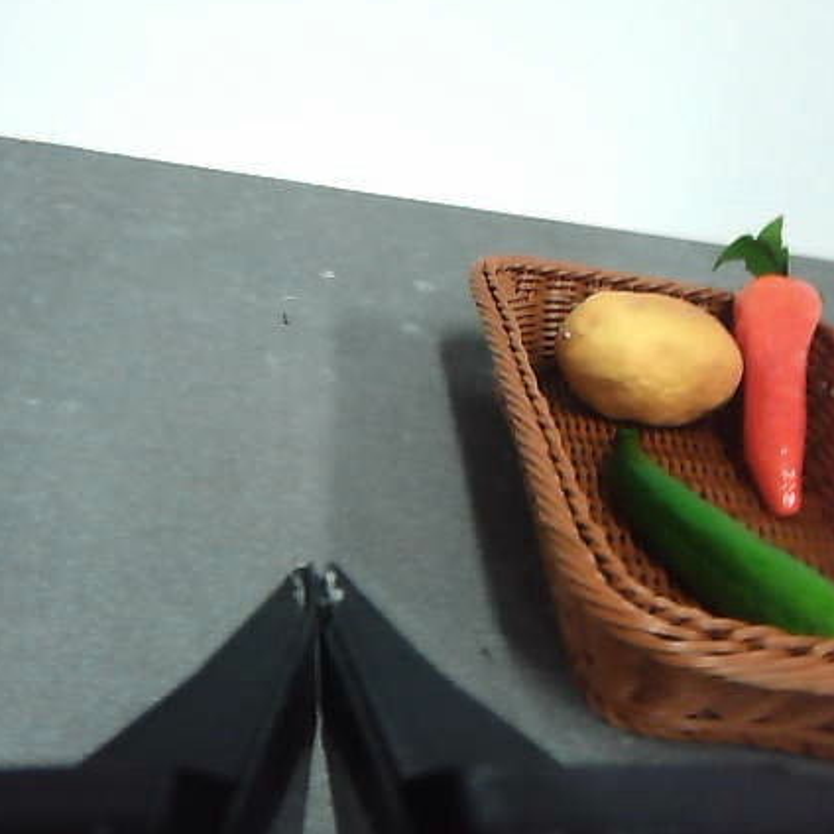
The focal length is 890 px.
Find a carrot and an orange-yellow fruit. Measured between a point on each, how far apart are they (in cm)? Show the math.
Carrot: at (779, 390), depth ≈ 41.3 cm
Orange-yellow fruit: at (650, 358), depth ≈ 40.3 cm
Offset across the image ≈ 6.5 cm
Depth offset = 41.3 − 40.3 = 1.0 cm
Total distance = √(offset across the image² + depth offset²) = √(6.5² + 1.0²) = 6.6 cm
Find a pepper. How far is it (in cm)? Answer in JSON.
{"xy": [734, 557], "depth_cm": 31.4}
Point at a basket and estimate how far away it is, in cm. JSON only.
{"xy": [600, 591], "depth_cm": 24.9}
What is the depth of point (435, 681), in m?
0.094
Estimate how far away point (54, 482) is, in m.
0.344
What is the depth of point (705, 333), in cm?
41.5
